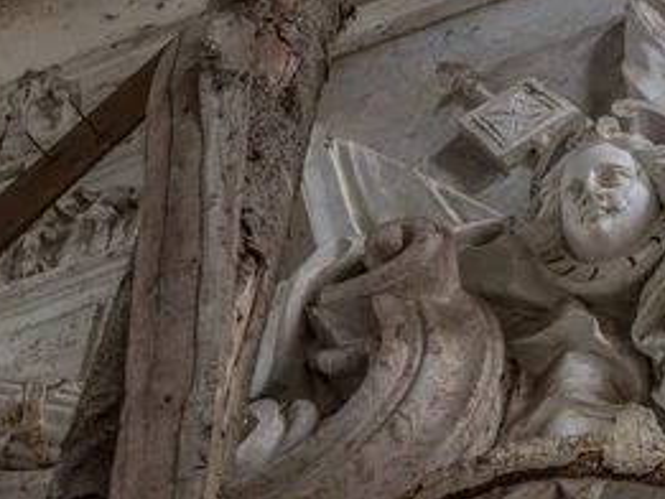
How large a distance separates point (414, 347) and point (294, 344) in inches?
9.2

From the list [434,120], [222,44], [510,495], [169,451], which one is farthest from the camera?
[434,120]

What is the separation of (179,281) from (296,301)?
1.16m

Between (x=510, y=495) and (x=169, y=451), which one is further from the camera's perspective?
(x=510, y=495)

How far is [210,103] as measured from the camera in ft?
6.69

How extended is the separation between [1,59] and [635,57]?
5.00 feet

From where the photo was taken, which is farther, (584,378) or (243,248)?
(584,378)

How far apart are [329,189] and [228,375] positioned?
5.55ft

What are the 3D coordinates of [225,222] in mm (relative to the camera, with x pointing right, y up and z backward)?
(-90, 22, -1890)

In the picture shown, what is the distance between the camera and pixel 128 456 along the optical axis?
1.65 m

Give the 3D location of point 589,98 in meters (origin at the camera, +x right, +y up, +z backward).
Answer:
(0.41, 0.24, -3.57)

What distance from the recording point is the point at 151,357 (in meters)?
1.74

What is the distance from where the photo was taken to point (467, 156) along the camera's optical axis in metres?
3.56

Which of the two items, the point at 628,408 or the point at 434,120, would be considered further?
the point at 434,120

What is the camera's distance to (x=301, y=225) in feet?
11.6

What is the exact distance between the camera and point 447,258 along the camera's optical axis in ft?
9.41

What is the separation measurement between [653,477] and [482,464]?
179 millimetres

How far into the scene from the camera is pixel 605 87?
3.56 m

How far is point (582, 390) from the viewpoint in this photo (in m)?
2.69

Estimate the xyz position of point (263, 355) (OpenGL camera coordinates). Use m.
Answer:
(-0.09, -0.14, -2.96)

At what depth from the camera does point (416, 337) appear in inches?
109

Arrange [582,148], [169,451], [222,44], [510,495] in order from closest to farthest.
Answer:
[169,451] → [222,44] → [510,495] → [582,148]

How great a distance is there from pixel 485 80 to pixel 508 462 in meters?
1.68
